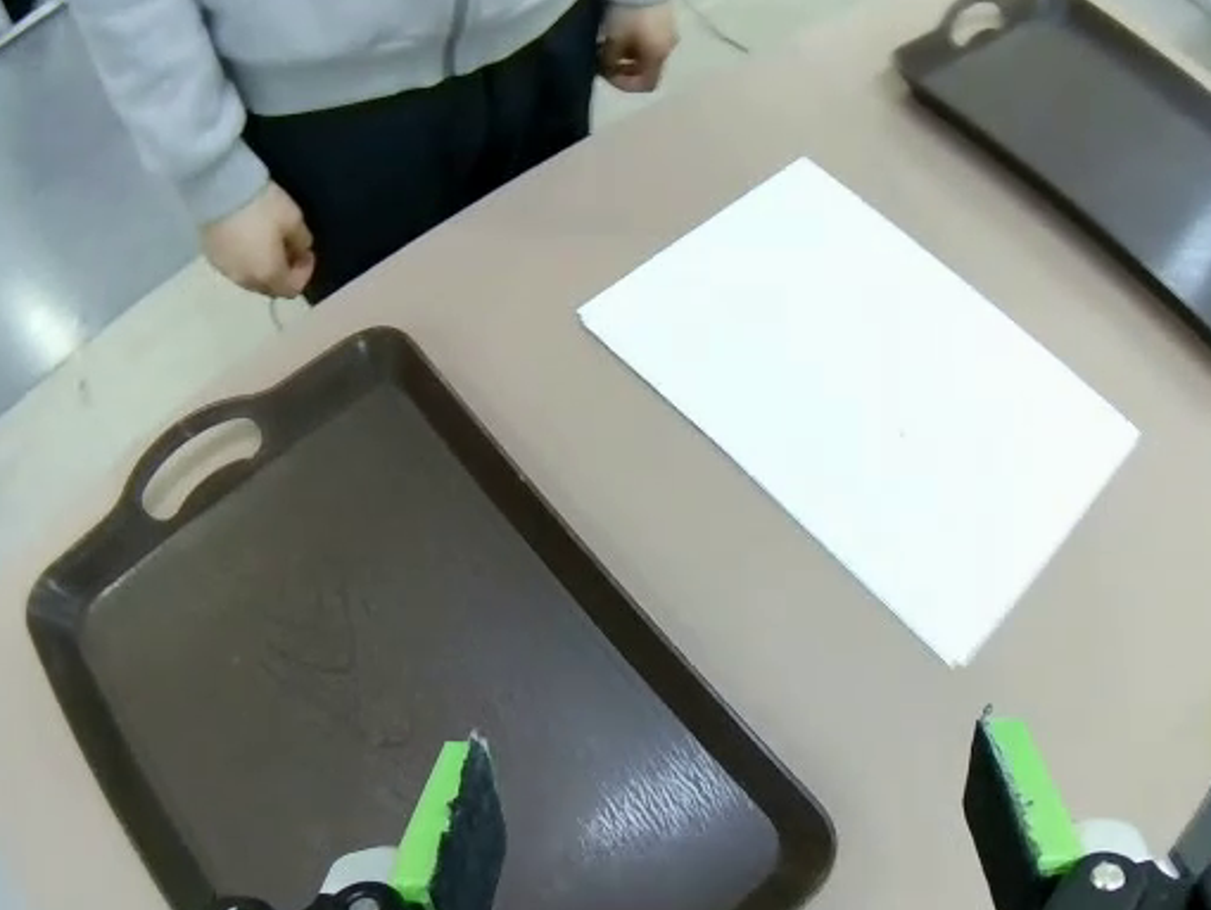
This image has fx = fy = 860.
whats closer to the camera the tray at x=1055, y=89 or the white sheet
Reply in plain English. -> The white sheet is closest.
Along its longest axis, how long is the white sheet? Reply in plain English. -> 30.3 centimeters end to end.
